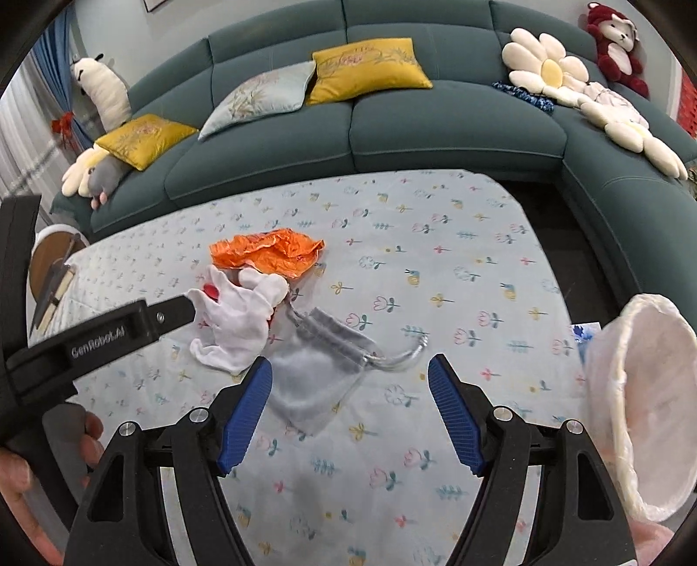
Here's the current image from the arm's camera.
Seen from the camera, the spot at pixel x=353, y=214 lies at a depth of thirty-three centimetres.
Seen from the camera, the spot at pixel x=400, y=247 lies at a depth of twenty-eight centimetres.
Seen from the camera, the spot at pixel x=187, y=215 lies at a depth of forty-two centimetres.
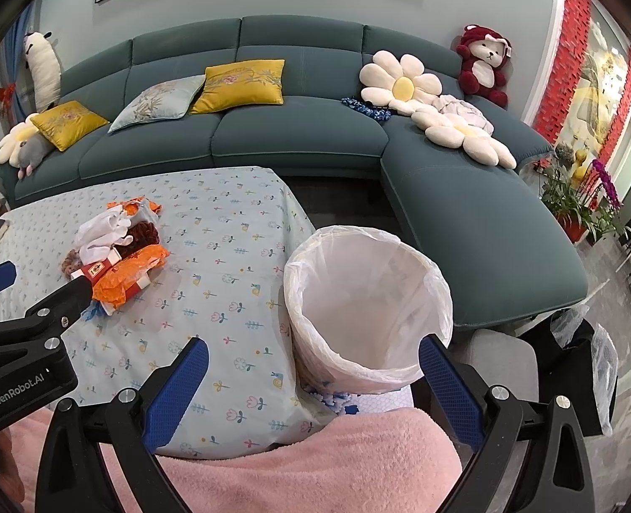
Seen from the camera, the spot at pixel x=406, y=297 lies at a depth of forty-five centimetres.
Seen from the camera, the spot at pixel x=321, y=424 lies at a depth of thirty centimetres.
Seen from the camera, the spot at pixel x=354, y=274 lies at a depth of fifty centimetres.
